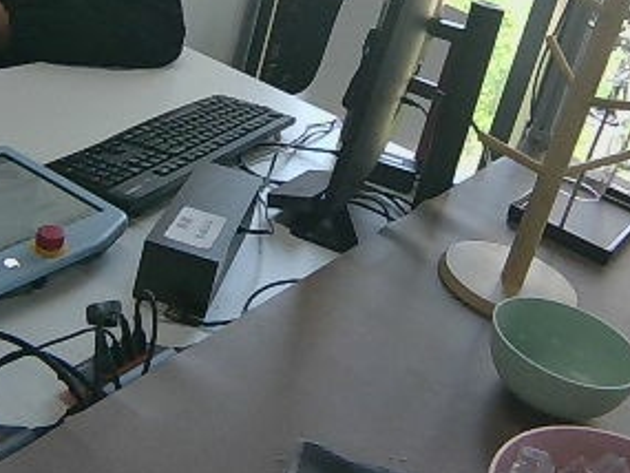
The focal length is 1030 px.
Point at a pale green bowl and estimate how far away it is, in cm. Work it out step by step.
Pixel: (586, 383)
Edges: (493, 326), (629, 394)
Size in pixels = √((629 - 493)² + (394 - 326)²) = 152 px
Physical size ≈ 12.8 cm
Depth = focal length × physical size / size in pixels = 1030 × 12.8 / 152 = 86.7 cm
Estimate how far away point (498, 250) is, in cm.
112.5
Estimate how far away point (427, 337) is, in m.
0.941
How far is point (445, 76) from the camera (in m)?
1.318
